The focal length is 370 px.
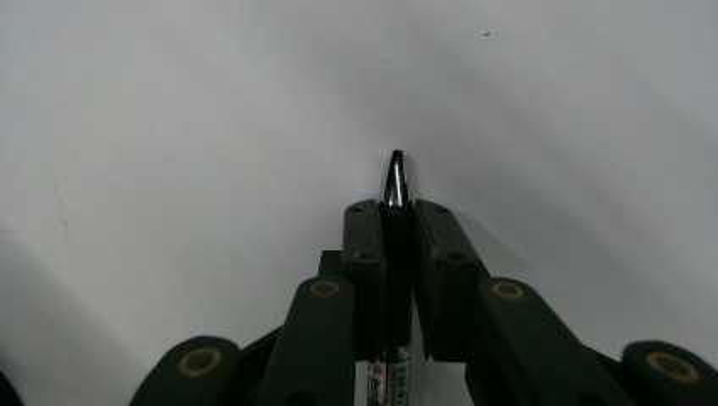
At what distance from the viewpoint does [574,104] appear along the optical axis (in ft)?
0.366

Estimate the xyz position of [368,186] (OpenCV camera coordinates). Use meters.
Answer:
(0.003, -0.005, 0.110)

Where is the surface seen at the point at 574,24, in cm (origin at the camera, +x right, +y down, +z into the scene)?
(6.7, -5.6, 11.3)

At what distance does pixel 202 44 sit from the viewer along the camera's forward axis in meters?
0.115

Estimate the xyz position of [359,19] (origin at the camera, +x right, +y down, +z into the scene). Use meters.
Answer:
(0.001, -0.058, 0.114)

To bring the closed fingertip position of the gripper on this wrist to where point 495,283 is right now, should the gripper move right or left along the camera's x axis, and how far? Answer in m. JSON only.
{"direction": "right", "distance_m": 0.018}

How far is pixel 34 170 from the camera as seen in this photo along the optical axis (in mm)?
114

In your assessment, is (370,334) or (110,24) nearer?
(370,334)

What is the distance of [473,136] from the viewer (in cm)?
11.2

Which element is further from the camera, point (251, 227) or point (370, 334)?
point (251, 227)

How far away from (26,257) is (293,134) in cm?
9.2

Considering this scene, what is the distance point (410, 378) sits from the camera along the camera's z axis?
0.094 m

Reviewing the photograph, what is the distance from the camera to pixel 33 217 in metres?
0.114

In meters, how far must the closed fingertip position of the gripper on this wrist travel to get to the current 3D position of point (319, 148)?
0.033

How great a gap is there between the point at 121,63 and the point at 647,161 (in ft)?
0.544

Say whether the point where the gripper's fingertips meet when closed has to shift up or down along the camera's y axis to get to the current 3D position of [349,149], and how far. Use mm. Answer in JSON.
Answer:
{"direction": "up", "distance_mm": 25}

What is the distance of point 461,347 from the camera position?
0.075 meters

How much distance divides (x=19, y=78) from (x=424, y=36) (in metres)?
0.128

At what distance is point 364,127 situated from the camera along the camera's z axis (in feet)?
0.370

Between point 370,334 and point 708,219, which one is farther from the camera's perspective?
point 708,219

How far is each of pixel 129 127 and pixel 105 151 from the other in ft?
0.034

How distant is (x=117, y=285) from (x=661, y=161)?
17.0 cm

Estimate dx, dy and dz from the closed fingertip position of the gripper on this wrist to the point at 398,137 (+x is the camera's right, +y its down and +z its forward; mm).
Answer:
(4, -29, 0)

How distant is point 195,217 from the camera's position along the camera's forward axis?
0.369 ft

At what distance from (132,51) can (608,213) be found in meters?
0.156
